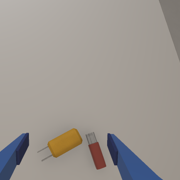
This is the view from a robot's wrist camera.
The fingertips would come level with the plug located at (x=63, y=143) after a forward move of 10.9 cm.
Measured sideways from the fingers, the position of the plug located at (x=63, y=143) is 0.9 cm to the left.
